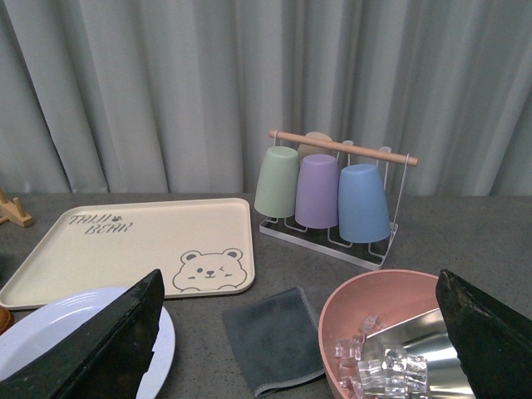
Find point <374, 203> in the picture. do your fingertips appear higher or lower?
lower

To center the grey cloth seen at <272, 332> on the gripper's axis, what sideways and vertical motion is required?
left: 0.001 m; down: 0.290 m

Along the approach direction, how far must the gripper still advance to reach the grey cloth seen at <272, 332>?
about 0.212 m

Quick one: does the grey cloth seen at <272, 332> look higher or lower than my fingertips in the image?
lower

